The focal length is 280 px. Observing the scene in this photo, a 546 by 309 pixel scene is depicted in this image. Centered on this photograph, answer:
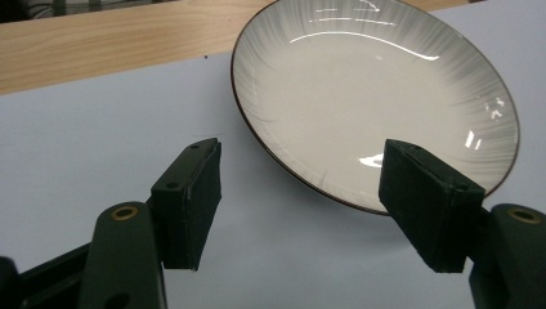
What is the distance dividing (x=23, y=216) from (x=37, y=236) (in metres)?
0.014

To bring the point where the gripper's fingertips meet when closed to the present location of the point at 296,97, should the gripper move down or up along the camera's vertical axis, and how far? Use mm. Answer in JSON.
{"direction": "up", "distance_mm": 44}

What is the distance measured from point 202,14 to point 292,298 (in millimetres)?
248

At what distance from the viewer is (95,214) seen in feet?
0.487

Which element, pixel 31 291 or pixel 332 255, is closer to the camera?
pixel 31 291

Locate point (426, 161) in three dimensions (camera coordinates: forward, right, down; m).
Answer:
(0.083, 0.046, 0.002)

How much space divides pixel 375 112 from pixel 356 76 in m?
0.035

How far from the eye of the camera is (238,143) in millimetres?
179

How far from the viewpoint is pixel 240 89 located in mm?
174

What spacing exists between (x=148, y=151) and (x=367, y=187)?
13.7cm

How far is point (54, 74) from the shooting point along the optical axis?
211 mm

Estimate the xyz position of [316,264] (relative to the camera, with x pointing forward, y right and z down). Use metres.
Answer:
(0.148, 0.023, 0.058)

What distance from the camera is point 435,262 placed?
0.075 metres

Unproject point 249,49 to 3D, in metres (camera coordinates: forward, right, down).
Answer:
(0.188, -0.016, -0.071)

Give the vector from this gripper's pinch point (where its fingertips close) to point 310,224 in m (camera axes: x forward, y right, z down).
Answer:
(0.047, 0.012, 0.038)

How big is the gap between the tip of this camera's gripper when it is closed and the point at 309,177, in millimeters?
62

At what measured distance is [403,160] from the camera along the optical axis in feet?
0.294

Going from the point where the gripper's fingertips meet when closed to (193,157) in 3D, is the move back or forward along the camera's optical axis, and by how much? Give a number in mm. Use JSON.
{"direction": "back", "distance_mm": 24}

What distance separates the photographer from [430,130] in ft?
0.665

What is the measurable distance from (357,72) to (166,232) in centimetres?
19.7

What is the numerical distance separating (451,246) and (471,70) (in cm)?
19.6

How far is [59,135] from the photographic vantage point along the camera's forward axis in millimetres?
168

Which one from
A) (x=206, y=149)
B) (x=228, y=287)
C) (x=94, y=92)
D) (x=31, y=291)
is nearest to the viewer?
(x=31, y=291)

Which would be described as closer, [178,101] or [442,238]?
[442,238]

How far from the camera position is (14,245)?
0.450 ft

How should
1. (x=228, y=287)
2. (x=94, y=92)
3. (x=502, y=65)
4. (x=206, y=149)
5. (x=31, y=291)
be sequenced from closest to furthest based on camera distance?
(x=31, y=291), (x=206, y=149), (x=228, y=287), (x=94, y=92), (x=502, y=65)

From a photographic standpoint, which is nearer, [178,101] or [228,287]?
[228,287]
